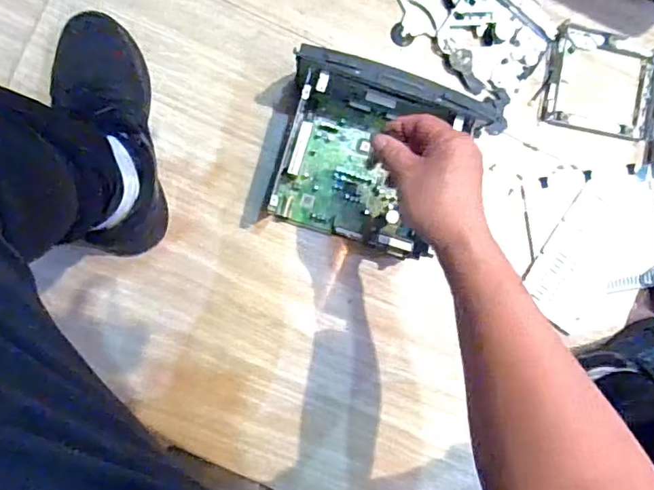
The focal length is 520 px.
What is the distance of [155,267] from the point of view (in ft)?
2.042

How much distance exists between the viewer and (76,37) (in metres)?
0.582

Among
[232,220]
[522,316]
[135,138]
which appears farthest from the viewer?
[232,220]

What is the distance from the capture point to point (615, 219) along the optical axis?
2.249ft

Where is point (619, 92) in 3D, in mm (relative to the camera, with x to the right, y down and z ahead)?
(385, -201, 690)

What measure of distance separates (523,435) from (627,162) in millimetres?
505

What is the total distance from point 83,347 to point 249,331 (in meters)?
0.191

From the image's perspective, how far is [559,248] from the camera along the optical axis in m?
0.672

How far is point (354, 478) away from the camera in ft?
2.099

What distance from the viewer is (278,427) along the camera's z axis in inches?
24.94

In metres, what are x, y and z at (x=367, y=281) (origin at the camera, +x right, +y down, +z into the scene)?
(0.050, 0.046, 0.649)

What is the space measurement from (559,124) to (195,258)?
0.485 m

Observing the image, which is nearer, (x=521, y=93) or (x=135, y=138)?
(x=135, y=138)

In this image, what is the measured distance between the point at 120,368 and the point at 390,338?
0.324 metres

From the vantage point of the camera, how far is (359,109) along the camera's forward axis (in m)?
0.624

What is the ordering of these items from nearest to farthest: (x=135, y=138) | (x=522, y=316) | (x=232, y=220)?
(x=522, y=316) → (x=135, y=138) → (x=232, y=220)

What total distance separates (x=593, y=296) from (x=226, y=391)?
480 mm

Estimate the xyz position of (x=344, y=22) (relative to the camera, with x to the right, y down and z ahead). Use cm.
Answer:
(2.2, -27.5, 64.9)

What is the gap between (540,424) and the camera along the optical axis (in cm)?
31.9

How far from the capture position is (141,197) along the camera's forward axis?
0.548 m

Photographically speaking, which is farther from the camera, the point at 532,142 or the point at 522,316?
the point at 532,142

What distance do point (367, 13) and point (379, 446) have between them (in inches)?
21.05
